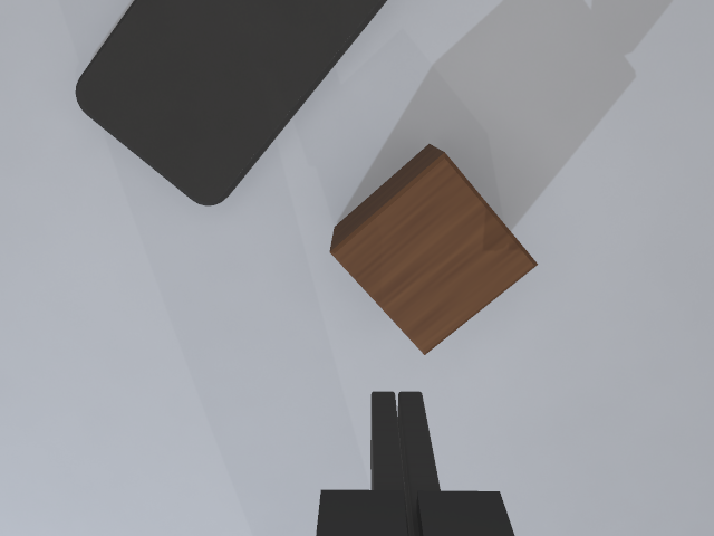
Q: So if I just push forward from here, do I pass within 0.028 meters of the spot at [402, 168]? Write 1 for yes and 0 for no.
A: 0
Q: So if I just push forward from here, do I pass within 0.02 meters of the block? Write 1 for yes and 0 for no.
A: 0
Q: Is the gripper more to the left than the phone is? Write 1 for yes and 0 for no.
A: 0
